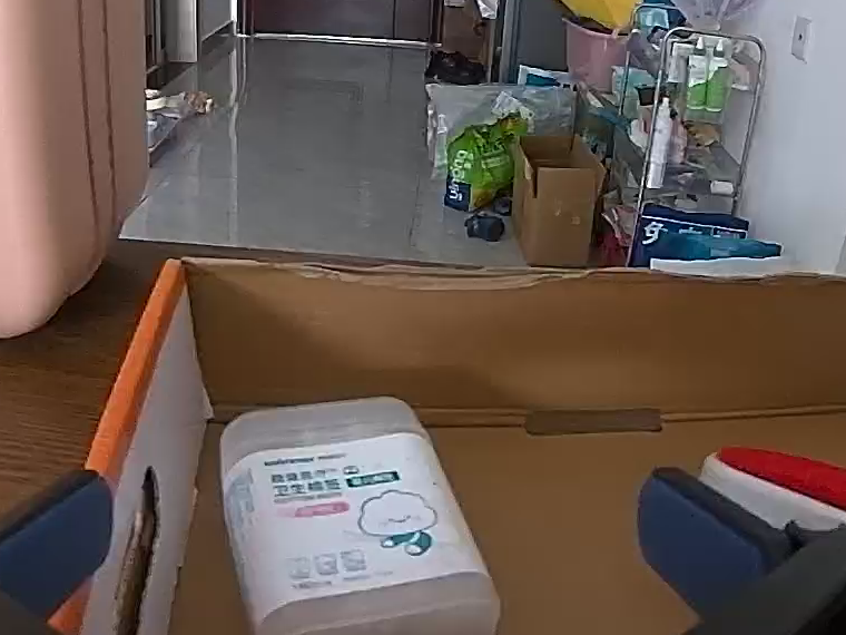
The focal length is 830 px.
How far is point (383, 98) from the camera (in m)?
3.66
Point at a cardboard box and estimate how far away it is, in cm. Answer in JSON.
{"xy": [530, 344], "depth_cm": 31.5}
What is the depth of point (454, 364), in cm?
31.8
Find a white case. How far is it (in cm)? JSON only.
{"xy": [352, 534], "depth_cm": 21.4}
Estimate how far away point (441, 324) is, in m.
0.31
